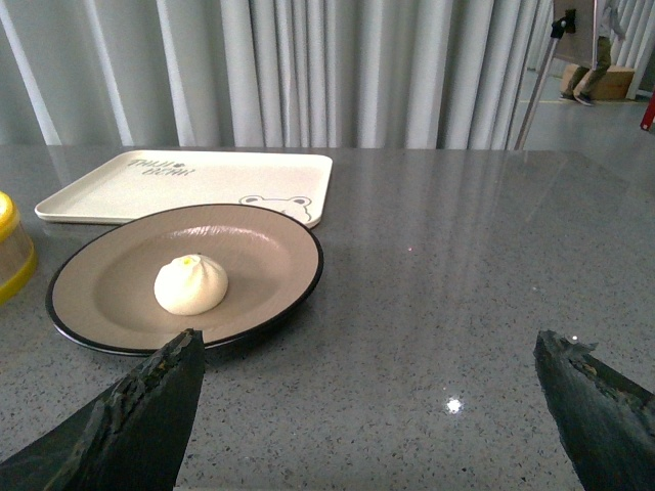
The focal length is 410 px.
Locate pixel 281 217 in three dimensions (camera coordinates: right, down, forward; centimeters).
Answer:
(-4.8, -3.4, 42.4)

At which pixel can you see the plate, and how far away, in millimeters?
(113, 297), 337 millimeters

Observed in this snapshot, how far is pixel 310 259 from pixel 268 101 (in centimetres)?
48.9

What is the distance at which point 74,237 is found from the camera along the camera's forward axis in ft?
1.572

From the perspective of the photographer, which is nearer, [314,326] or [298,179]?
[314,326]

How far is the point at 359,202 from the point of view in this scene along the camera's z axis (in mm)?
576

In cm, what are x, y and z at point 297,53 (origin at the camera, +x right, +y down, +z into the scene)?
(-5.3, -34.1, 70.3)

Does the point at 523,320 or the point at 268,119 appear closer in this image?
the point at 523,320

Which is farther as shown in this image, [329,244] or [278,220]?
[329,244]

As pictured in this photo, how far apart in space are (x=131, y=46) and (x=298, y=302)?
0.664 meters

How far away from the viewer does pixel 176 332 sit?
0.303m

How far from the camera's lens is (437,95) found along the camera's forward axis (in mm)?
739

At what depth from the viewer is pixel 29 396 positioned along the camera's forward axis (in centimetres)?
28.2

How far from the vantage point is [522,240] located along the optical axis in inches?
18.87

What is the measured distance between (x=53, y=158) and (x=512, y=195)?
0.799 metres

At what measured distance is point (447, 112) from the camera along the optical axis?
2.548ft

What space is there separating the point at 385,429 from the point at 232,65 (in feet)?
2.207

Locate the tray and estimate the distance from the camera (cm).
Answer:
[204,179], 64.1 cm

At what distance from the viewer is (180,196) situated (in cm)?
58.2
